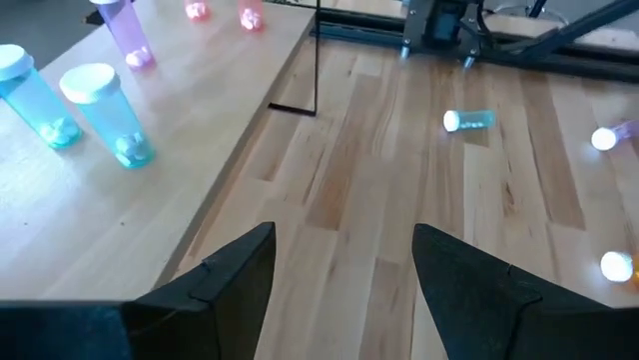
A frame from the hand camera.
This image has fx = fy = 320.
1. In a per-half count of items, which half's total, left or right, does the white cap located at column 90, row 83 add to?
Left.
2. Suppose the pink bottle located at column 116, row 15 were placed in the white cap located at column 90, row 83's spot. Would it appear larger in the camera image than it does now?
Yes.
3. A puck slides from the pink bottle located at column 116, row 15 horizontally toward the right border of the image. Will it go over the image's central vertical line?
Yes.
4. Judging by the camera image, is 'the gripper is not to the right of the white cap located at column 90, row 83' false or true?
False.
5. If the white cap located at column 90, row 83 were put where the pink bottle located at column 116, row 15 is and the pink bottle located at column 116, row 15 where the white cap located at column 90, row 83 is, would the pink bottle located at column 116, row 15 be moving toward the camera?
Yes.
